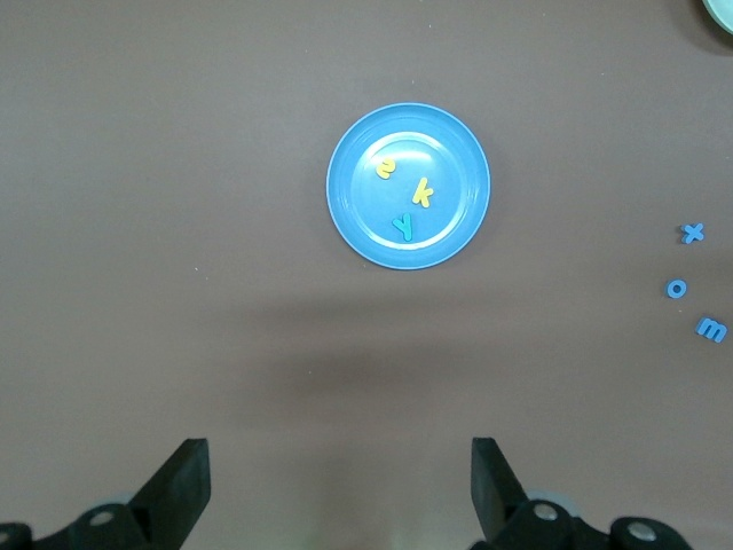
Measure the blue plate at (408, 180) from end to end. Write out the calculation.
Real size ~ 19.7 cm
Endpoints: (408, 103), (408, 268)
Size in pixels = 268 - 103 = 165 px
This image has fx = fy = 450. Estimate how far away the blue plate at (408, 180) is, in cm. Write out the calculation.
Distance from the camera = focal length * real size / size in pixels = 450 * 19.7 / 165 = 53.7 cm
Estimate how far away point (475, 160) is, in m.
0.535
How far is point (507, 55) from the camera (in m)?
0.533
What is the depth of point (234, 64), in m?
0.531
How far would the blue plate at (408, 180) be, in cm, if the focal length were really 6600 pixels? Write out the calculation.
Distance from the camera = focal length * real size / size in pixels = 6600 * 19.7 / 165 = 788.0 cm
